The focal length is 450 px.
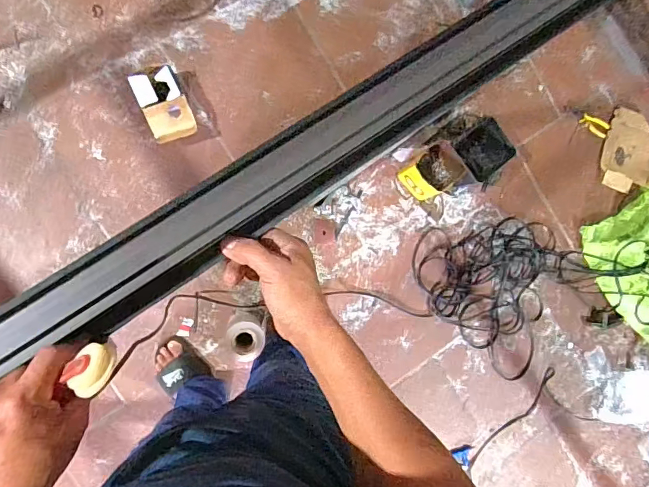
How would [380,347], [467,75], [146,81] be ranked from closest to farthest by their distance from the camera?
[467,75]
[146,81]
[380,347]

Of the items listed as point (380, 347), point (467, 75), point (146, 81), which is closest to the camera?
point (467, 75)

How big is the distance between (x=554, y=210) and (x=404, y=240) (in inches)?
20.31

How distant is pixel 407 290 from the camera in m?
1.382

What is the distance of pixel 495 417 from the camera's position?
55.93 inches

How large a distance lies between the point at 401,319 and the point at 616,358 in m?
0.749

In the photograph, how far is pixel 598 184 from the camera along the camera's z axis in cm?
143.9

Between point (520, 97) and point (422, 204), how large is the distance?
502mm

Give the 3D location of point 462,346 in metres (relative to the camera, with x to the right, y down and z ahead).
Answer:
(0.433, 0.323, 1.405)

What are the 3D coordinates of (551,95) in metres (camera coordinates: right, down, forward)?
(0.728, -0.473, 1.437)

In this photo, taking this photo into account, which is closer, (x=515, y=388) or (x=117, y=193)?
(x=117, y=193)

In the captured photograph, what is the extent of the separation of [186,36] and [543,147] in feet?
3.783

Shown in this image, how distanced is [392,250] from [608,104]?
2.882 ft

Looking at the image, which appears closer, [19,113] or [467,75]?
[467,75]

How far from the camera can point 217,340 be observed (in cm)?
127.4

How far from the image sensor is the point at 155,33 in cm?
126.8

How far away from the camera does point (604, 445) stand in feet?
4.878

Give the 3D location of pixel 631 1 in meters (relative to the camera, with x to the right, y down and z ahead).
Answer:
(0.374, -0.294, 0.545)

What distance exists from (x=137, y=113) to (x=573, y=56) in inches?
50.85

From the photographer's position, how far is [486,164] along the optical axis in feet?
4.502

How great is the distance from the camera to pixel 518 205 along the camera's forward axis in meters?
1.425

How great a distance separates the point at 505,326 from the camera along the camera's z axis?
1.420 meters
